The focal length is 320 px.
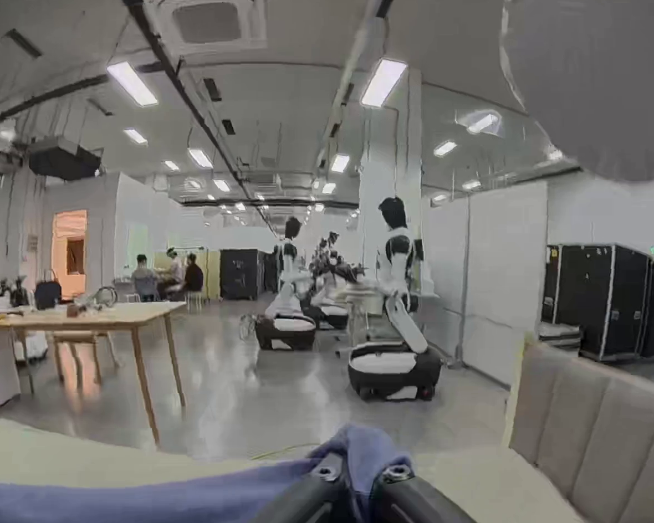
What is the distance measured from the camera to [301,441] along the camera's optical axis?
1.596 metres

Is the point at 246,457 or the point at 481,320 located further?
the point at 481,320

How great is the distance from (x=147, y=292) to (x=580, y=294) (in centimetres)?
712.5

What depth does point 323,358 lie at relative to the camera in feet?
10.660

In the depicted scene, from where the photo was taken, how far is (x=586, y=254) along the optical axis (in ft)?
9.545

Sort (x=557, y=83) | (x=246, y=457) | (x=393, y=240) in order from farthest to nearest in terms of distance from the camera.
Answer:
(x=393, y=240) → (x=246, y=457) → (x=557, y=83)

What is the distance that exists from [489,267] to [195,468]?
269.5 centimetres

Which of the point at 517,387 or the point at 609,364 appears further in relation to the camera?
the point at 609,364

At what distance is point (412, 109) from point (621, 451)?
6327 millimetres

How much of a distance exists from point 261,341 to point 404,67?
3572 millimetres

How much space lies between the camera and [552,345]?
270.5 centimetres

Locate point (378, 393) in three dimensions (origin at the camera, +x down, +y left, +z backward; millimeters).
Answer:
(954, -364, -2115)

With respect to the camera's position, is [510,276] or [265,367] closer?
[510,276]

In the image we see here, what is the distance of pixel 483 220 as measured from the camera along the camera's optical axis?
2720 millimetres

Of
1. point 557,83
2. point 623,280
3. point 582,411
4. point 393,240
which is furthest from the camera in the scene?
point 623,280

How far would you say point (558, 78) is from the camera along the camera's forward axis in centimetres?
73.7

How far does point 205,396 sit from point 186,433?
0.595m

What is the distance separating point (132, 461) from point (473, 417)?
1999 millimetres

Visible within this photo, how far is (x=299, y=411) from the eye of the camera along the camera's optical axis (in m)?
1.996

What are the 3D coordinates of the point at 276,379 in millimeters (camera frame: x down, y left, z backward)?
(1036, 469, -2664)

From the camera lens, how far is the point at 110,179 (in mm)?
5807

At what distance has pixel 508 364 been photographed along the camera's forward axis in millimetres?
2212

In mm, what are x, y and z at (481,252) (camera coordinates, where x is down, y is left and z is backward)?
(-122, -1429, -2713)
